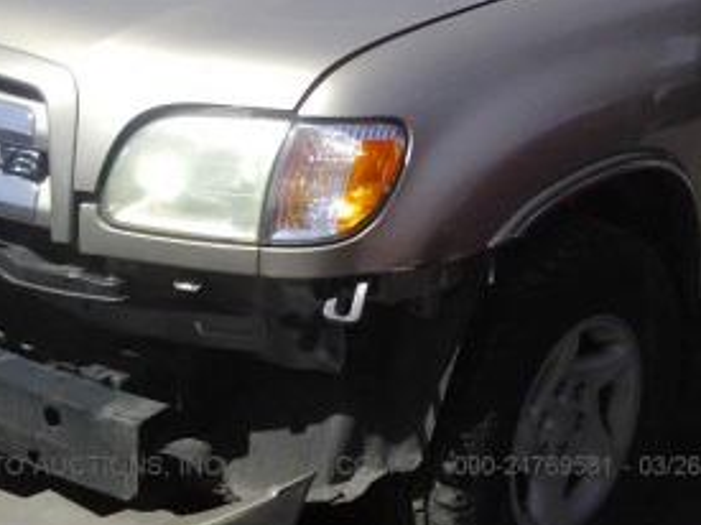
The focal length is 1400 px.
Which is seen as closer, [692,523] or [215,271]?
[215,271]

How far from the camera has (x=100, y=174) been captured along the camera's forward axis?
2499 mm

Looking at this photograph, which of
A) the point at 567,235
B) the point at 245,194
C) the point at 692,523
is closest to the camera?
the point at 245,194

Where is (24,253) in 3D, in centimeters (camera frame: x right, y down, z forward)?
(-60, -2, 265)

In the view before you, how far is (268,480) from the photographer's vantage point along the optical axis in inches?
103

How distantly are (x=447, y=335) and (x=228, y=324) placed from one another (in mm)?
417

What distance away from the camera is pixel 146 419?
8.21ft

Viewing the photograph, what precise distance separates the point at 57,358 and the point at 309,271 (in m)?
0.65

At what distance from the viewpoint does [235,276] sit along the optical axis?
8.06 feet

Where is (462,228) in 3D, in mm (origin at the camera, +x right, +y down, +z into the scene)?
(205, -63, 2555)

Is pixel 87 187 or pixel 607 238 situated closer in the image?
pixel 87 187

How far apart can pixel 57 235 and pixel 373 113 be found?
607 mm

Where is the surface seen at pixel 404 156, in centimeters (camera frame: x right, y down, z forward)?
(10, -19, 249)

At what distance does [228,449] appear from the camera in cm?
266

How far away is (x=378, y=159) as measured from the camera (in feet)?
8.10

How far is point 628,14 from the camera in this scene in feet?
9.78

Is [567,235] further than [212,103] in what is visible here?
Yes

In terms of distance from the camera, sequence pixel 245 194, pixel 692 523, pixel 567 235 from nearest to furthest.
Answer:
pixel 245 194
pixel 567 235
pixel 692 523

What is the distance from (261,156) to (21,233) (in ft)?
1.74

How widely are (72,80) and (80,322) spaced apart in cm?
48

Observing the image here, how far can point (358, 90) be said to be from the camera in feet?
8.07

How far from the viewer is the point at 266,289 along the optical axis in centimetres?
246

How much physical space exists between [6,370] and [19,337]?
19 cm
